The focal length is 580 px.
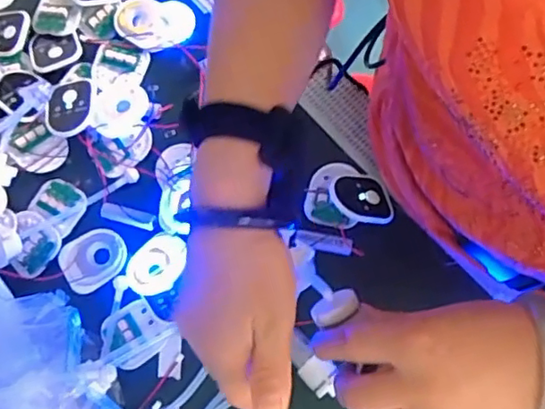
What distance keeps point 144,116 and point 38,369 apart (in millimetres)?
240

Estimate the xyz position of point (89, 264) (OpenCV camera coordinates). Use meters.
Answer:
(-0.165, 0.054, 0.524)

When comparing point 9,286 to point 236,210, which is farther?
point 9,286

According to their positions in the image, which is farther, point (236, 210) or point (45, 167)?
point (45, 167)

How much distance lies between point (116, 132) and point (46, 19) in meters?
0.147

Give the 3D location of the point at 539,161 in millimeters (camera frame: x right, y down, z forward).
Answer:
(111, -18, 244)

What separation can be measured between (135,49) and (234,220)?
0.334 m

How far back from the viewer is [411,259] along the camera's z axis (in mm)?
578

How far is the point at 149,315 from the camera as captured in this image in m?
0.507

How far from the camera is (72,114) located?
533 mm

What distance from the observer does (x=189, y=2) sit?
58.8 cm

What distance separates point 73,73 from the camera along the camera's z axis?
0.569 m

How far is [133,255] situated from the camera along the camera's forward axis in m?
0.521

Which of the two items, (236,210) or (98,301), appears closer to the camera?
(236,210)

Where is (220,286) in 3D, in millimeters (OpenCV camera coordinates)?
(-28, 44, 312)

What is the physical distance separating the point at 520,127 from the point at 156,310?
0.347m

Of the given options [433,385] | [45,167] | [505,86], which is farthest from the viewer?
[45,167]

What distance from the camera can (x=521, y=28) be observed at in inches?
8.58

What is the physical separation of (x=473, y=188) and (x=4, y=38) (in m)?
0.481

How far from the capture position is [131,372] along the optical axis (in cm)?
49.8

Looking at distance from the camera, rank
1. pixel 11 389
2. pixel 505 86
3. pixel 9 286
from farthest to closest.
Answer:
pixel 9 286
pixel 11 389
pixel 505 86

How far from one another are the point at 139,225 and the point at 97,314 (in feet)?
0.280

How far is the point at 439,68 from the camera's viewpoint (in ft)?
0.823
